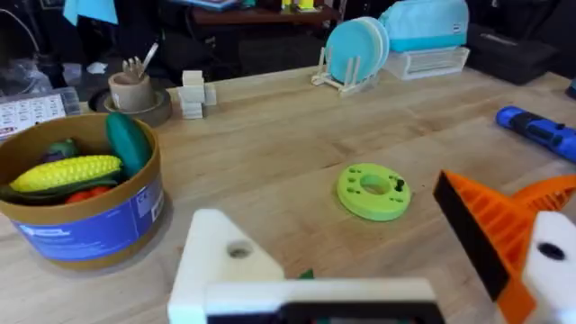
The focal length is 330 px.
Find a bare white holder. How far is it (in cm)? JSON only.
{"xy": [353, 85], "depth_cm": 64.6}
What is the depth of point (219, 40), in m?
1.579
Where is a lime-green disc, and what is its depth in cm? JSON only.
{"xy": [373, 189], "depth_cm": 42.9}
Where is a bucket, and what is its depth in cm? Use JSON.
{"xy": [86, 234], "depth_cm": 26.9}
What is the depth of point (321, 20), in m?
1.575
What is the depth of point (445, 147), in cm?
52.5
